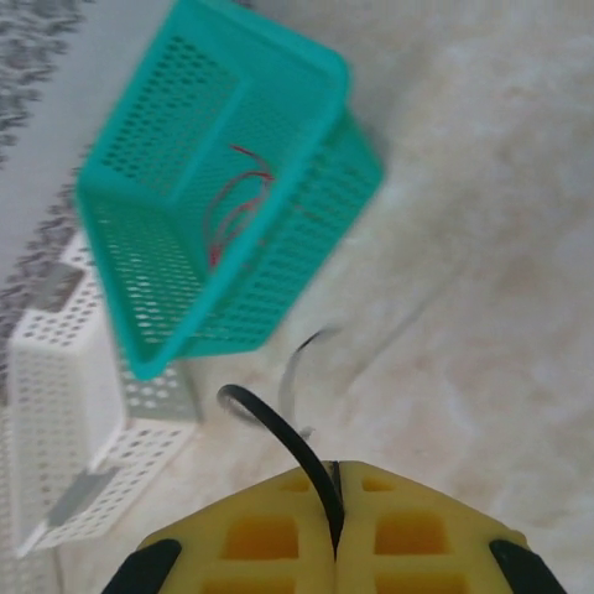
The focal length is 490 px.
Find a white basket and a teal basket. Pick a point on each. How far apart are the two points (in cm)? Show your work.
White basket: pixel (95, 432), depth ≈ 57.8 cm
Teal basket: pixel (225, 79), depth ≈ 55.5 cm
Difference in the image plane ≈ 44.1 cm
Depth difference = 57.8 − 55.5 = 2.3 cm
Straight-line distance = √(difference in the image plane² + depth difference²) = √(44.1² + 2.3²) = 44.2 cm
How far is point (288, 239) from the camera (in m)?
0.345
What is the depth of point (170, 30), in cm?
51.1
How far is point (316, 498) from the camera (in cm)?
7.5
